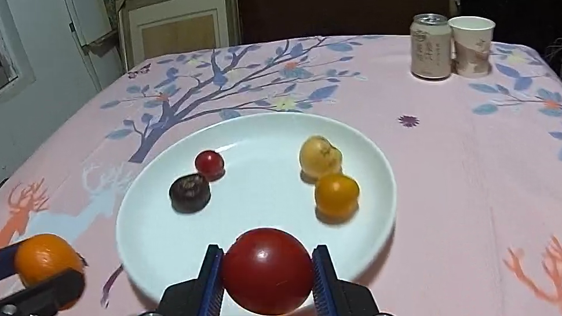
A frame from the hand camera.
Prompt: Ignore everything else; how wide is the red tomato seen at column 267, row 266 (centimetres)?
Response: 3.1 centimetres

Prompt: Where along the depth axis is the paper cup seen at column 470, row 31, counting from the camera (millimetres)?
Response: 429 millimetres

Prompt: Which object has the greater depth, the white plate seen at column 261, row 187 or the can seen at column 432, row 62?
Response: the can

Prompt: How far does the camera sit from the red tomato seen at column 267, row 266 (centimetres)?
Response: 11.2 centimetres

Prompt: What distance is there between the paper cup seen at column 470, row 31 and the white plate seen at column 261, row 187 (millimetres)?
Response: 374 millimetres

